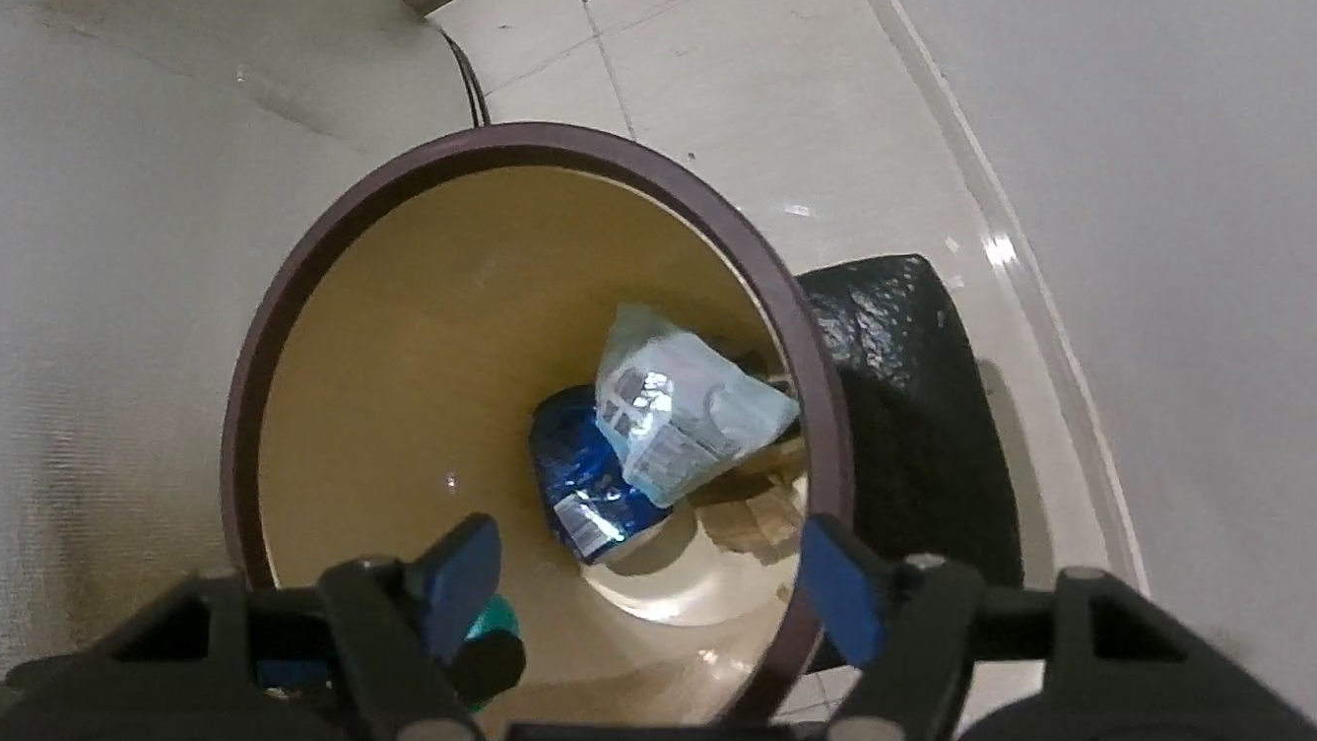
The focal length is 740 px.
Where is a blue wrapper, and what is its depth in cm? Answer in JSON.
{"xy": [583, 463], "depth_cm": 43.9}
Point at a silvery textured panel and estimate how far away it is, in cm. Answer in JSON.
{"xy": [50, 174], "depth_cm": 31.5}
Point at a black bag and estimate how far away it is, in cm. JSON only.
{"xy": [905, 413], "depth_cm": 44.1}
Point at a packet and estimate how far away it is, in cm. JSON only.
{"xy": [691, 413], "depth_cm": 38.3}
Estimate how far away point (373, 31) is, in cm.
70.7
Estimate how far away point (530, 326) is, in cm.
38.5
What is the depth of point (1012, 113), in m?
0.488
